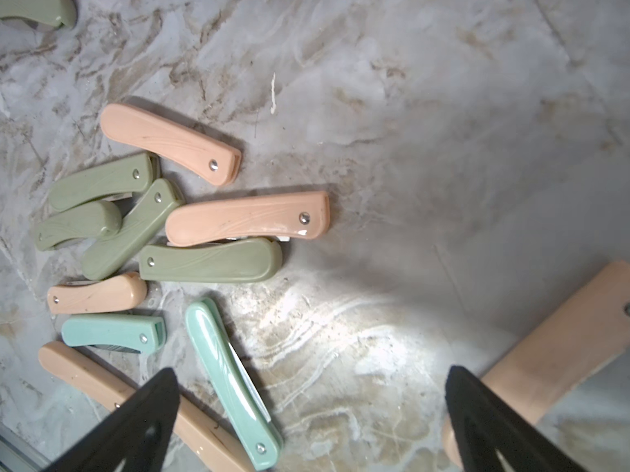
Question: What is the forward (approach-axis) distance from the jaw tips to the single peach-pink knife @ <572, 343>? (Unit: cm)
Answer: 1.1 cm

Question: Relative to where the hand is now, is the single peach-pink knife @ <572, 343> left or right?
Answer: right

